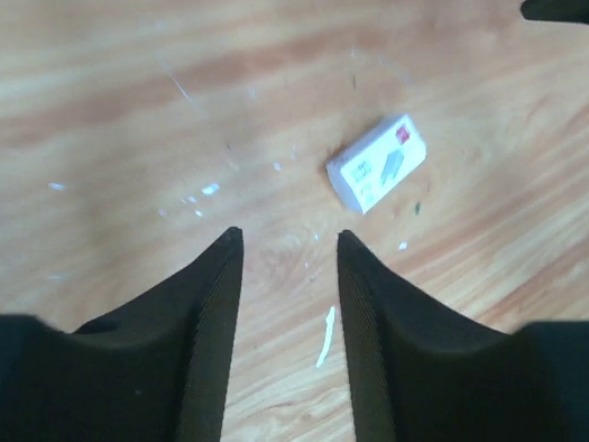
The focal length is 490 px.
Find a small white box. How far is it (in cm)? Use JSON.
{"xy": [378, 160], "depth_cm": 26.5}
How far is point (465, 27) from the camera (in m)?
0.320
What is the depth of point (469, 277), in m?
0.320
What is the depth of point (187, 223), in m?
0.238
